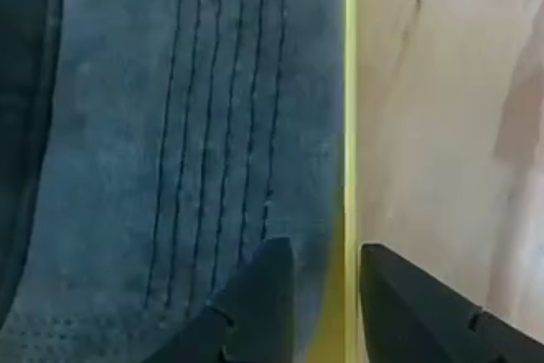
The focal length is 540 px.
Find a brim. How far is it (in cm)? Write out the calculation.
Pixel: (192, 167)
Edge pixels: (47, 127), (338, 177)
Span in the image = √((338 - 47)² + (177 - 127)²) = 295 px
True span ≈ 7.1 cm
Depth = focal length · true span / span in the image = 540 · 7.1 / 295 = 13.0 cm
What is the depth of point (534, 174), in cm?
15.1
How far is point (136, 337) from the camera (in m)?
0.12
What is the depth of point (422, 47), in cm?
16.8
